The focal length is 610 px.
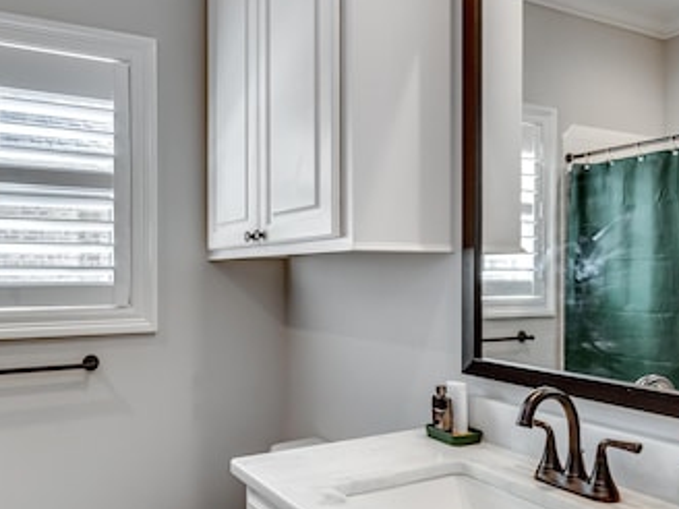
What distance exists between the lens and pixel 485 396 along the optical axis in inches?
58.1

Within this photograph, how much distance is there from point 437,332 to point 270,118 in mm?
719

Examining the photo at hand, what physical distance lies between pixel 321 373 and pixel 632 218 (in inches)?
45.3

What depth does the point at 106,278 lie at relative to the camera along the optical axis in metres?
1.95

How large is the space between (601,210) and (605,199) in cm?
2

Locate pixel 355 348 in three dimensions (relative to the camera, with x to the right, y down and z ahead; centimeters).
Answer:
(4, 30, 191)

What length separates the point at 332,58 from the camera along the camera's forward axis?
143cm

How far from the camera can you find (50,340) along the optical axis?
1858mm

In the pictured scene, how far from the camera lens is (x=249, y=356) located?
2232 millimetres

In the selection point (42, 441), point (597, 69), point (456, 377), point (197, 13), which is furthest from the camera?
point (197, 13)

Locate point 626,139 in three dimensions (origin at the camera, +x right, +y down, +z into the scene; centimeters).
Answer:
(53, -21, 123)

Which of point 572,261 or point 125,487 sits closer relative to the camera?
point 572,261

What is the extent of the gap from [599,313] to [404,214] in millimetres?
471

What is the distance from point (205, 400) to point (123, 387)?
1.00ft

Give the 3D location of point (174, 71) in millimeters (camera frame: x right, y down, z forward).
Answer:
(-573, -623, 2115)

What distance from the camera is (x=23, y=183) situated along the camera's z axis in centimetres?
183

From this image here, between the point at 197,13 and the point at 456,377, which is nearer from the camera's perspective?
the point at 456,377

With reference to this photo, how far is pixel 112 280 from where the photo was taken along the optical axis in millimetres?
1967

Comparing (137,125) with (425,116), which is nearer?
(425,116)

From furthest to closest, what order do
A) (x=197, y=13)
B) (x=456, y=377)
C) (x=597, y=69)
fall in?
(x=197, y=13), (x=456, y=377), (x=597, y=69)

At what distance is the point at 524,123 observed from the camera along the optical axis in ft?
4.66

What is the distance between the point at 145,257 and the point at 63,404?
55cm

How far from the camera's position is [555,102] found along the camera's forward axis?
1362mm
